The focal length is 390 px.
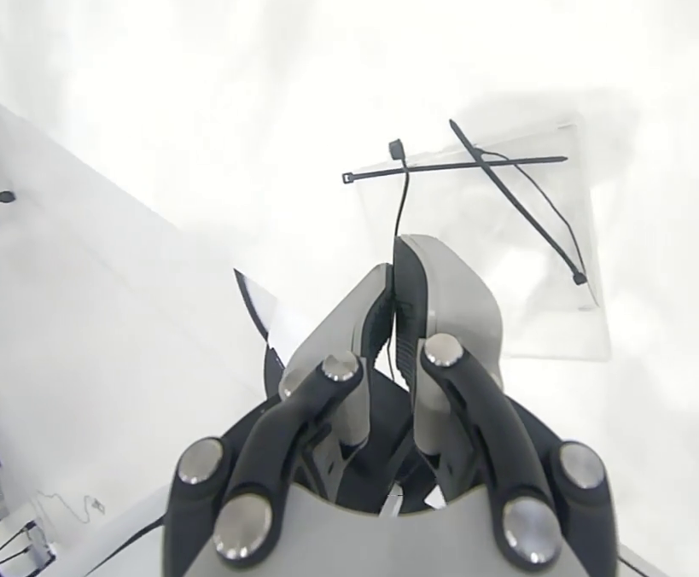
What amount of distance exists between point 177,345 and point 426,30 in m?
1.719

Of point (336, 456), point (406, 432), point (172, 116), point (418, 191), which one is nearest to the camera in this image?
point (336, 456)

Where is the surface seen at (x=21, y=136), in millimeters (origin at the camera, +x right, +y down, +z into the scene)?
(-1430, -683, 1820)

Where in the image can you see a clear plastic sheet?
[557, 323]

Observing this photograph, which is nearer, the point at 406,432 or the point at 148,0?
the point at 148,0

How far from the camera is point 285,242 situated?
10.46 inches

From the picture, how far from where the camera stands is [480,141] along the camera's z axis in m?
0.170

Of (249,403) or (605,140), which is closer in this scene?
(605,140)

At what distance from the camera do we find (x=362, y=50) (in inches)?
7.33

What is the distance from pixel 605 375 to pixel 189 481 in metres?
0.185

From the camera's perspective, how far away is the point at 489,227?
0.597ft

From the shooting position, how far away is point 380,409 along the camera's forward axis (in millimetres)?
664

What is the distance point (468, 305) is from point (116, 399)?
8.150 feet

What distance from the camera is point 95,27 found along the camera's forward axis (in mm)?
293

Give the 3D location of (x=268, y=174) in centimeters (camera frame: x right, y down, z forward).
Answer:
(-5.1, -7.6, 25.3)

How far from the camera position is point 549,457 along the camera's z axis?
0.070 metres

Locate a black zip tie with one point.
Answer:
(401, 202)

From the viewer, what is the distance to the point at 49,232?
6.487 feet

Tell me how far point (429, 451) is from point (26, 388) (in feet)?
11.975
